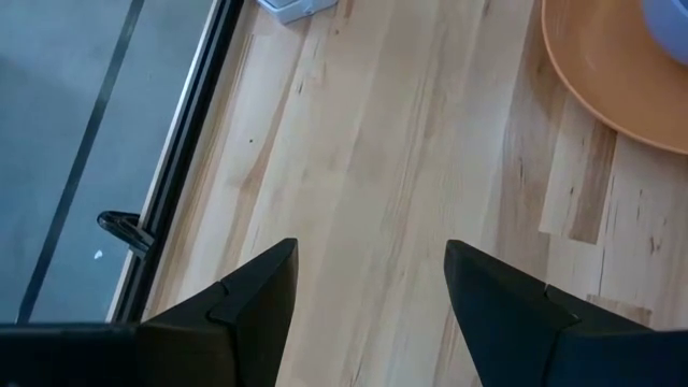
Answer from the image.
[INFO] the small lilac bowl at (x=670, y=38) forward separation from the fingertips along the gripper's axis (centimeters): 19
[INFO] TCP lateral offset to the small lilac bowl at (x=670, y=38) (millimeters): right 235
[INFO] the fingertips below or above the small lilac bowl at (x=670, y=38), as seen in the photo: below
